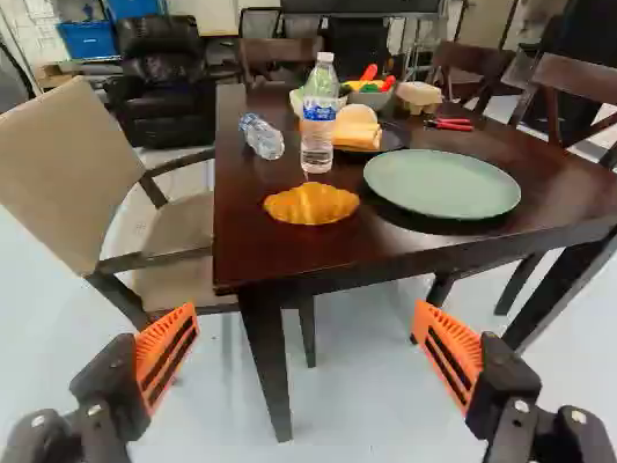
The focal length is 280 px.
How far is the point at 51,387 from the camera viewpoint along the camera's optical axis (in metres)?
0.867

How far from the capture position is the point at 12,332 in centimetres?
102.9

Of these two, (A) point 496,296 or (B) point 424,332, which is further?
(A) point 496,296

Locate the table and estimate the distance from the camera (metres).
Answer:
(375,245), 0.375 metres

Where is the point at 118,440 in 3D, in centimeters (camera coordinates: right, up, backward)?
(-6.6, -7.3, -8.9)

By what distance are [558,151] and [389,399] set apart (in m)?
0.815

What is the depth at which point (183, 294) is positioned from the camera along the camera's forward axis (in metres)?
0.673

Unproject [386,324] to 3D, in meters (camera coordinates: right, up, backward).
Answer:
(0.308, -0.370, -1.075)

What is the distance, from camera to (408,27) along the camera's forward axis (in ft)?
13.275

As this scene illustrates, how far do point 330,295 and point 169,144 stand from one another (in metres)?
2.219

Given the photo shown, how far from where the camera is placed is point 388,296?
3.885 ft

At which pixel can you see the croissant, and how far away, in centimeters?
(310, 204), 39.8 centimeters

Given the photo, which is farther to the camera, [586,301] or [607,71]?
[586,301]

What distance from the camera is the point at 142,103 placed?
2.314 m

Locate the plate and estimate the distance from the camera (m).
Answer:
[442,185], 0.498 m

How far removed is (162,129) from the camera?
8.126ft

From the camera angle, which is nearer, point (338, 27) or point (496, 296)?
point (496, 296)

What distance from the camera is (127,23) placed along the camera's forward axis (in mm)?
2386

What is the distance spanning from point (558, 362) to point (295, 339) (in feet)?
3.134

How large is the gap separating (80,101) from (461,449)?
134.9 cm
